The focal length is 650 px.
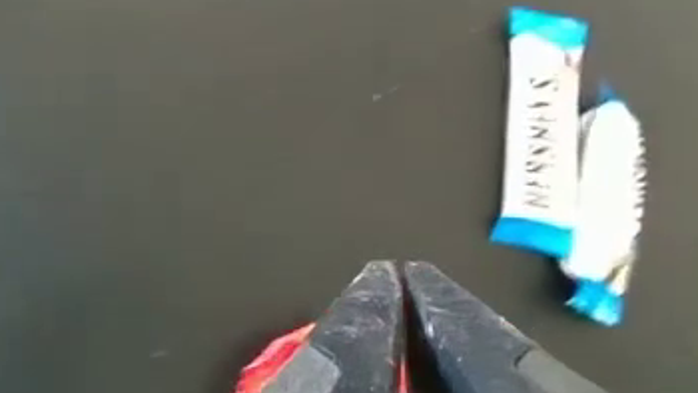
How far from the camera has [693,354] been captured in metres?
0.279

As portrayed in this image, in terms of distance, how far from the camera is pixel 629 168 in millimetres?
261

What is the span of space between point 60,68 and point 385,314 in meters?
0.143

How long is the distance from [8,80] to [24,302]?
2.41 inches

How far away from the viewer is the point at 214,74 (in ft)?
0.663

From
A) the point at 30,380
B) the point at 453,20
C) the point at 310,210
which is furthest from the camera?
the point at 453,20

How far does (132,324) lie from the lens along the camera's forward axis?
185 millimetres

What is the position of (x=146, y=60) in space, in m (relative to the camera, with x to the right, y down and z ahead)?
(-0.061, -0.041, 0.194)

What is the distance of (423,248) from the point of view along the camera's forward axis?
0.747 ft

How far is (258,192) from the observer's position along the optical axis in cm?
20.4

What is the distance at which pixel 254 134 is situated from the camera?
0.205 metres

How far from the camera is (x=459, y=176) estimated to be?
0.237 metres

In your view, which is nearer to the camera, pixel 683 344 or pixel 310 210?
pixel 310 210

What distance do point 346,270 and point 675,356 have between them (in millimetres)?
158

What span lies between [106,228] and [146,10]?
6.7 centimetres

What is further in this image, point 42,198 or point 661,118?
point 661,118

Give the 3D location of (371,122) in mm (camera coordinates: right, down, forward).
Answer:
(8, -26, 224)

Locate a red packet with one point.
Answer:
[264, 368]
